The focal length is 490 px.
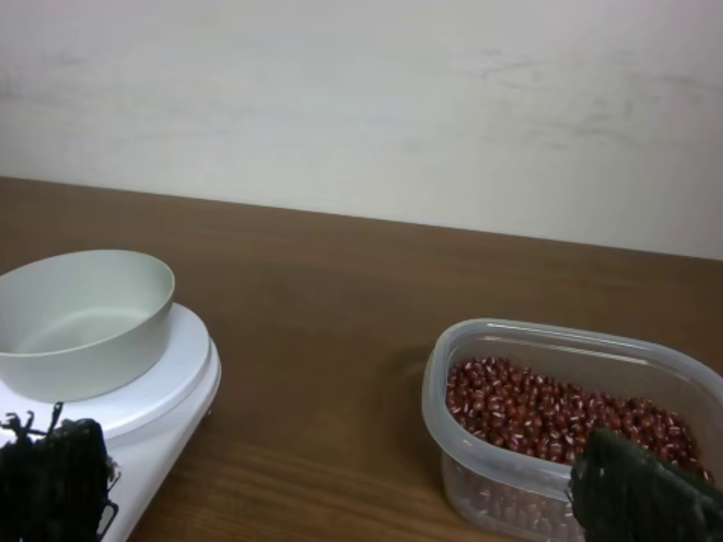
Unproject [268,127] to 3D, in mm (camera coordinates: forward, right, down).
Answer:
(612, -117, -181)

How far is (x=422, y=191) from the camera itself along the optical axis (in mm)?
609

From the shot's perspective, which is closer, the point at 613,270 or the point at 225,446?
the point at 225,446

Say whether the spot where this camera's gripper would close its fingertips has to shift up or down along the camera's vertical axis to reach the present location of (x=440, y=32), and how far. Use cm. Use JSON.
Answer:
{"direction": "up", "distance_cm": 29.1}

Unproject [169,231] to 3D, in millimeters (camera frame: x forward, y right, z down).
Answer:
(583, -232, -48)

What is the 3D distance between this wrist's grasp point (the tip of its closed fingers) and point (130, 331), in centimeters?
21.6

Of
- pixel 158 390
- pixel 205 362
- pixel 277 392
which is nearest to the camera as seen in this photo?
pixel 158 390

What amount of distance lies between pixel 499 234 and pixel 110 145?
21.37 inches

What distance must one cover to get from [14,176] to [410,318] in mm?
676

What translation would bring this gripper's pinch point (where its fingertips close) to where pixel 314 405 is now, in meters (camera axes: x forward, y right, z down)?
(0.248, -0.031, 0.060)

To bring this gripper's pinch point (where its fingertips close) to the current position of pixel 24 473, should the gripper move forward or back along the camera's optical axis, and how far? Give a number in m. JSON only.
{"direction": "back", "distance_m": 0.025}

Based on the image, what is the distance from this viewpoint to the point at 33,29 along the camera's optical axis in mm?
618

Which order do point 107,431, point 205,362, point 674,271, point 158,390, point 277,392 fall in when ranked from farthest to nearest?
point 674,271, point 277,392, point 205,362, point 158,390, point 107,431

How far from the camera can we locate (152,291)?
0.34 m

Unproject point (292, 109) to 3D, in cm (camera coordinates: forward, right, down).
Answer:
(59.6, -8.4, -19.9)

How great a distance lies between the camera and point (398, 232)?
603 mm

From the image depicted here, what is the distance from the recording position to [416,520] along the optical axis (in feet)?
0.88

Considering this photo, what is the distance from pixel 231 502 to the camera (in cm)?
27.4

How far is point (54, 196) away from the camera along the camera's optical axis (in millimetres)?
674

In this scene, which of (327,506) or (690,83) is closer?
(327,506)

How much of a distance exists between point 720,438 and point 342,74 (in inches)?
19.23

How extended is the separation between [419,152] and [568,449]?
411 mm

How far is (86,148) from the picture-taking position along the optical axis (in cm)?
68.4

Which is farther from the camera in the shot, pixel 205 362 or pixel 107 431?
pixel 205 362

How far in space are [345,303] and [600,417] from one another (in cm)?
24.2

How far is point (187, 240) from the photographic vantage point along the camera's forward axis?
1.852 feet

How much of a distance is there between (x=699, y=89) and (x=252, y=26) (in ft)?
1.59
